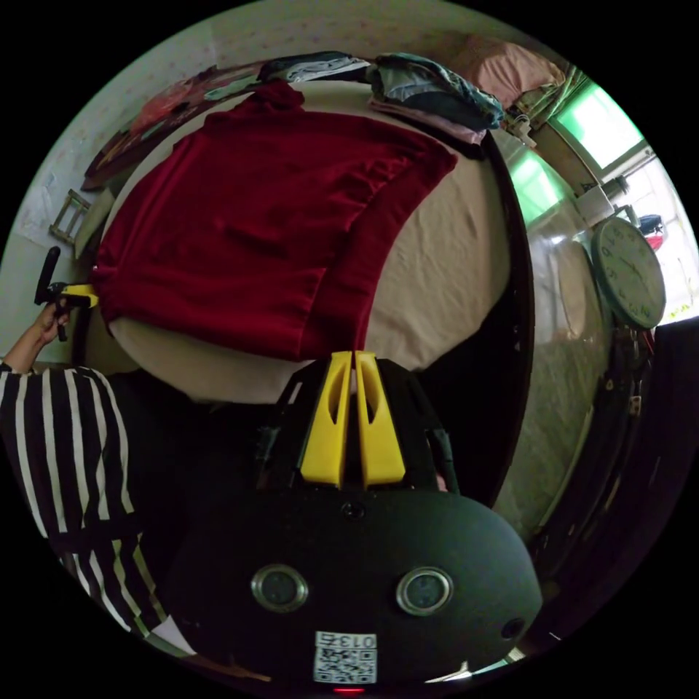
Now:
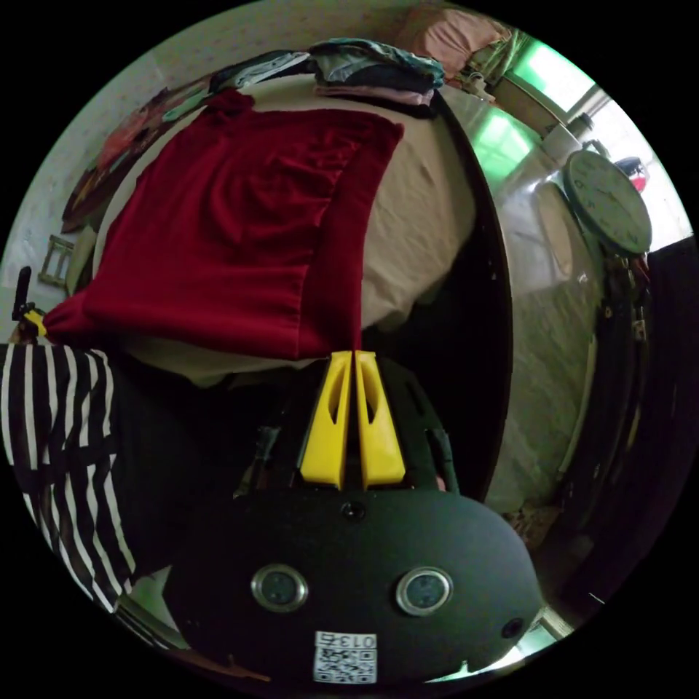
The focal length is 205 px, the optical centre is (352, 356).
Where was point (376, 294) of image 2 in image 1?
[406, 349]
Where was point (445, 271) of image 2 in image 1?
[473, 332]
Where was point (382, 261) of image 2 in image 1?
[416, 313]
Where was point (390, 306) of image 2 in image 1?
[417, 363]
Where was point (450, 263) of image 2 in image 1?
[480, 323]
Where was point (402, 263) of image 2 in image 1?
[435, 318]
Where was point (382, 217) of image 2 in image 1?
[423, 265]
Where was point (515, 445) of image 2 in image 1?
[506, 506]
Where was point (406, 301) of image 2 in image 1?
[432, 359]
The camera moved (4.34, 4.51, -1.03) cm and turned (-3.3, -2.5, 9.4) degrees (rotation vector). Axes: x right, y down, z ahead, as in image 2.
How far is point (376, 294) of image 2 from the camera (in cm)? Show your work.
In image 1: (406, 349)
Lens distortion: small
With the camera's turn undone = (406, 349) rotated by (3.3, 2.5, -9.4) degrees = (413, 327)
Disparity in x = 413 - 376 = 37 px
Pixels from centre = 413 - 352 = 61 px
Depth = (focal length * move right - pixels from centre * move ahead) / disparity = (205 * 4.34 - 61 * (-1.03)) / 37 = (889.7 - (-62.83)) / 37 = 952.53 / 37 = 25.7 cm
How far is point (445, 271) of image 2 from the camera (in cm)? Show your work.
In image 1: (473, 332)
Lens distortion: too large to triangulate
Estimated depth: about 27.1 cm
